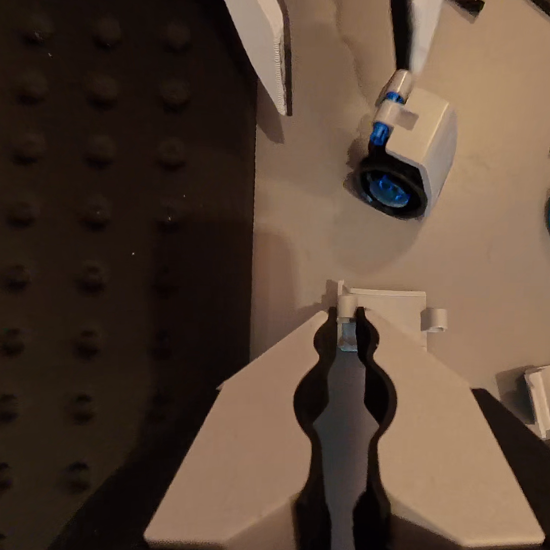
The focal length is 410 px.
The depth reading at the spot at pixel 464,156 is 7 inches.
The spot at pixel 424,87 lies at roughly 7 inches from the camera.
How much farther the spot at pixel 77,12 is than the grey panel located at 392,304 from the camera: 1 inch.
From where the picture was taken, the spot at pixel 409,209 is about 6 inches away.
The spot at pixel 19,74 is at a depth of 7 inches.
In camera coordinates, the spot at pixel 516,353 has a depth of 6 inches.
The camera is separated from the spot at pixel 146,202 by 6 inches.
